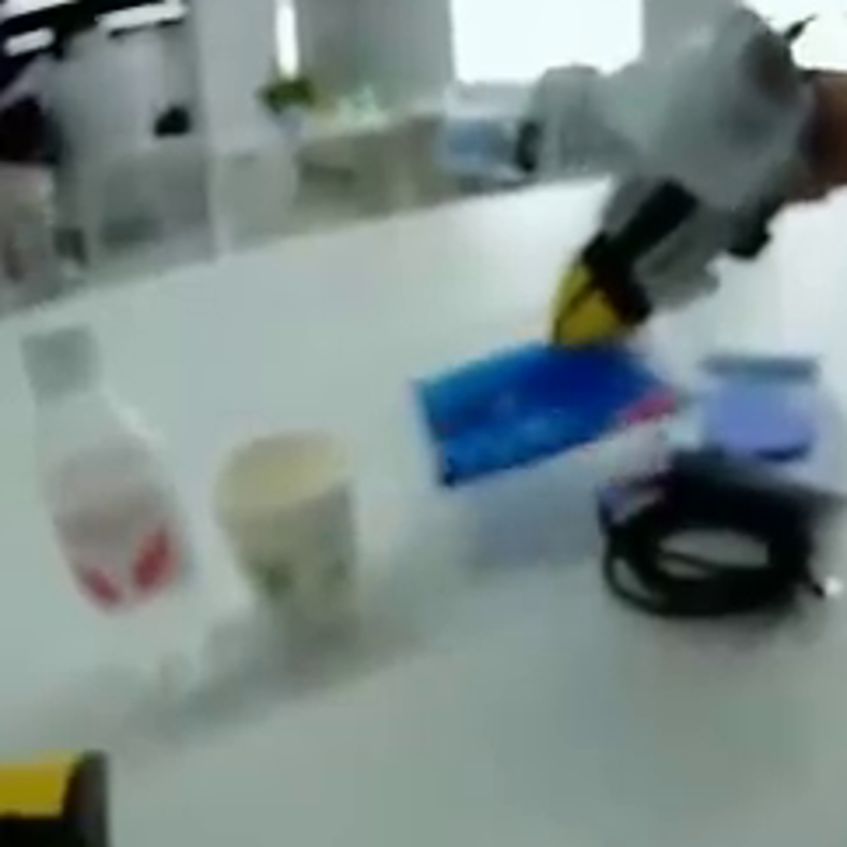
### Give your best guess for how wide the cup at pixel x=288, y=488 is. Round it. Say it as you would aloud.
Six centimetres.

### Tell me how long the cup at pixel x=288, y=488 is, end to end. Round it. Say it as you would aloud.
Nine centimetres.

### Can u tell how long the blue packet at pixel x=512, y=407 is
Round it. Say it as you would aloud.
Twelve centimetres.

